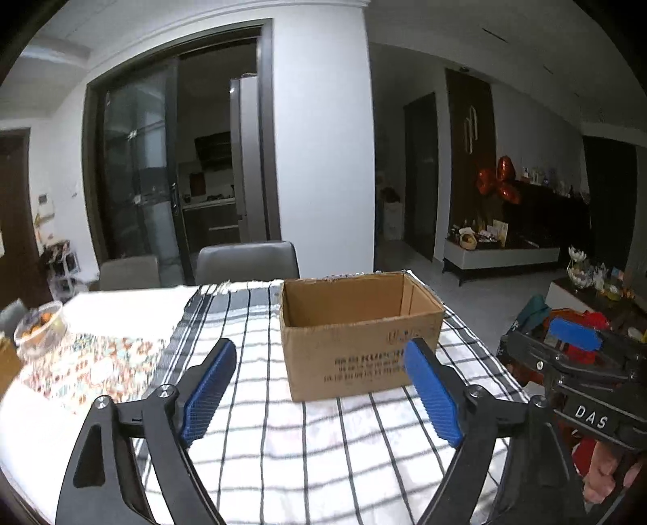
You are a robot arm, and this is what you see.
| depth at the checked tablecloth at (323, 452) | 0.28 metres |
| sensor-to-open brown cardboard box at (359, 343) distance | 0.32 metres |
| pixel (449, 294) behind pixel (329, 88) (depth) | 0.93 metres |
| 3D distance between the open brown cardboard box at (359, 343) and the checked tablecloth at (323, 452) | 0.16 metres |
| nearest to cam (pixel (389, 255)|pixel (241, 175)) | Pixel (241, 175) |
| pixel (329, 88) / pixel (191, 192) distance | 3.08 metres |
| nearer item, pixel (191, 192) vs pixel (487, 238) | Pixel (487, 238) |
